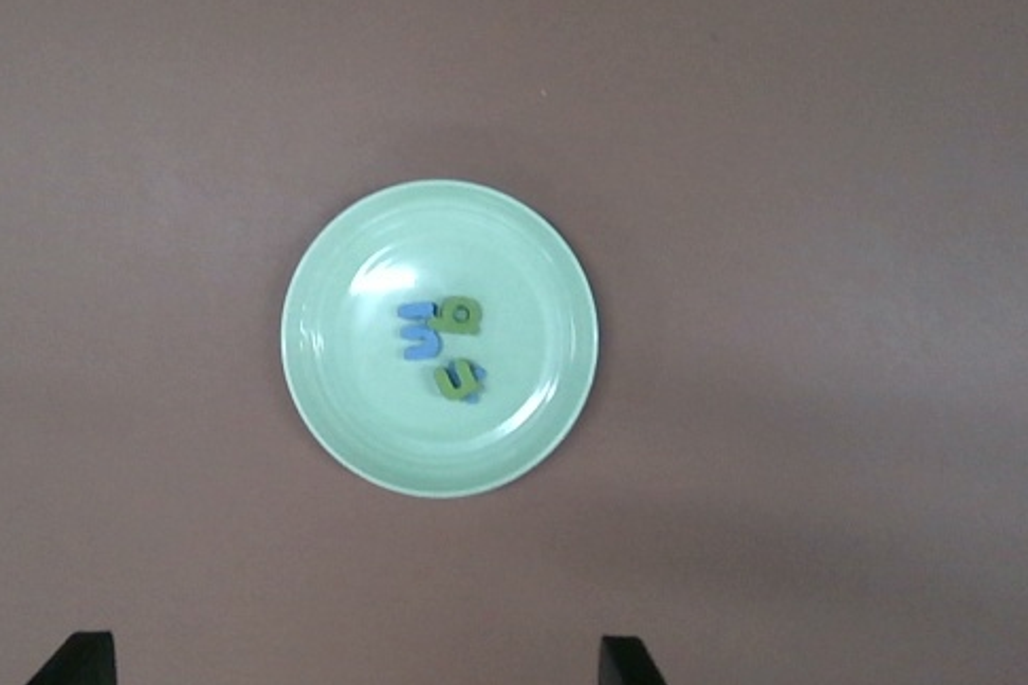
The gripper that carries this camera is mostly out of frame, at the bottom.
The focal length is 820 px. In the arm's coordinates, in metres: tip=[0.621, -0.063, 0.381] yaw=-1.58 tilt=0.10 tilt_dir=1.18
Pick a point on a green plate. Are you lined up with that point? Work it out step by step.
Green plate: pixel (451, 406)
Spot straight below the gripper: (446, 436)
Error right in the picture ~ 0.003 m
Error up in the picture ~ 0.020 m
Picture right, in the arm's axes = (cos(yaw), sin(yaw)) = (cos(-1.58), sin(-1.58)) = (-0.009, -1.000)
Picture up, in the arm's axes = (-sin(yaw), cos(yaw)) = (1.000, -0.009)
Move = error right * picture right + error up * picture up = 0.003 * (-0.009, -1.000) + 0.020 * (1.000, -0.009) = (0.020, -0.003) m
New position = tip + move = (0.621, -0.063) + (0.020, -0.003) = (0.641, -0.066) m
Distance to move = sqrt(0.020**2 + (-0.003)**2) = 0.02022 m
Lined up (within 0.02 m)? 0.02022 >= 0.02, so no
